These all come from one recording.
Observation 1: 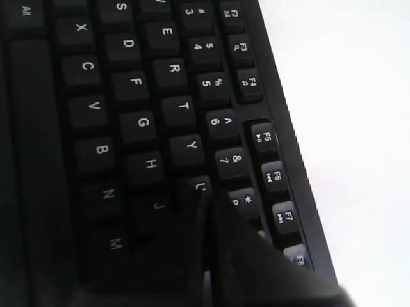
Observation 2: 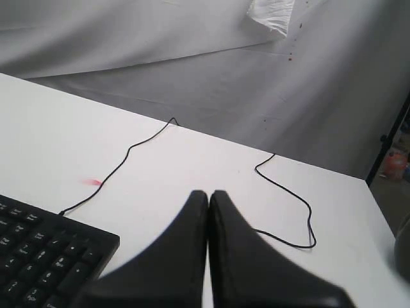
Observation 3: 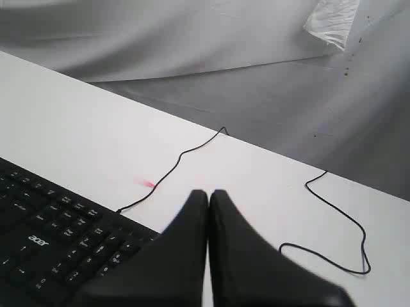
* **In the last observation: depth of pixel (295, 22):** 103.5 centimetres
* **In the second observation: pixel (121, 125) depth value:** 65.0 centimetres
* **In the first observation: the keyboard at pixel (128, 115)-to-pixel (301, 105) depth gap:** 4.7 centimetres
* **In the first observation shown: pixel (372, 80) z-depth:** 20.3 centimetres
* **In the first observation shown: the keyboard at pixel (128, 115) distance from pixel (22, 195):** 5.2 centimetres
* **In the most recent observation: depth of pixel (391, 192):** 115.3 centimetres
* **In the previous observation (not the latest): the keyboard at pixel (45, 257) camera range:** 30.4 centimetres
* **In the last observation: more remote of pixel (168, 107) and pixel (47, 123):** Pixel (168, 107)
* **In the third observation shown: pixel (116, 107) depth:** 71.1 centimetres
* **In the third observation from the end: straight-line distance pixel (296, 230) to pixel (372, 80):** 11.8 centimetres
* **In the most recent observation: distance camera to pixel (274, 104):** 115.1 centimetres
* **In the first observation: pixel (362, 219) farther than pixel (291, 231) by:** 3.6 centimetres
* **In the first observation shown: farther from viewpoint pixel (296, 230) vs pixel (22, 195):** Pixel (296, 230)
